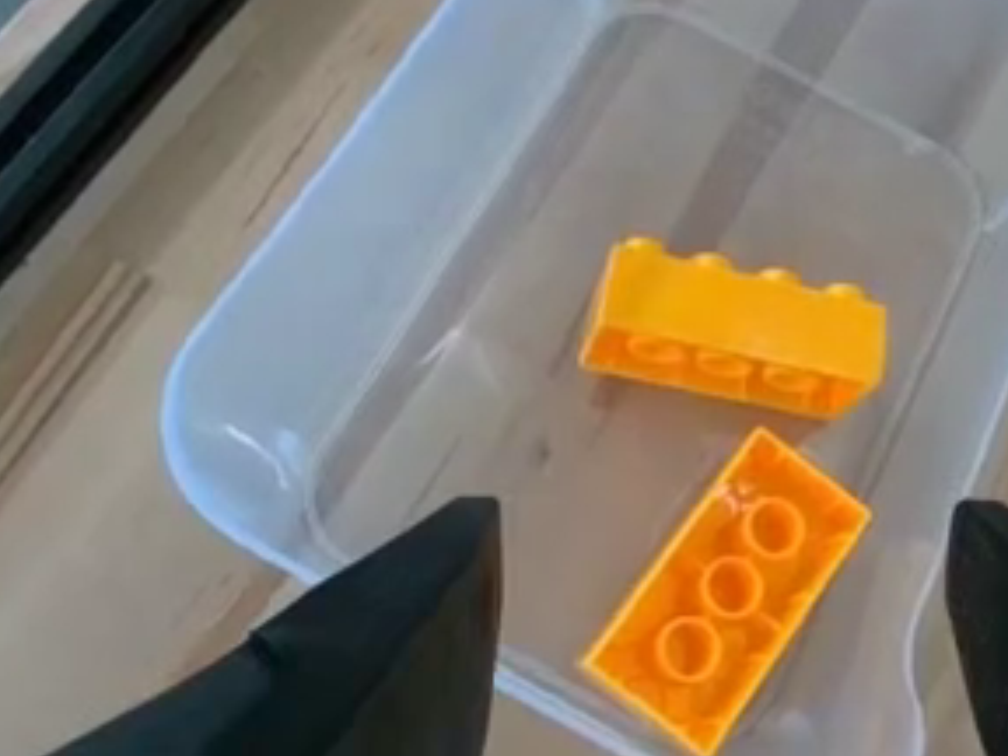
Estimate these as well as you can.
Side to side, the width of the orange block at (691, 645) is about 3 centimeters.
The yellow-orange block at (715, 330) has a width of 3 centimeters.
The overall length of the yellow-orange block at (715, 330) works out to 7 centimeters.
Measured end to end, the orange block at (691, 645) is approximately 6 centimeters.
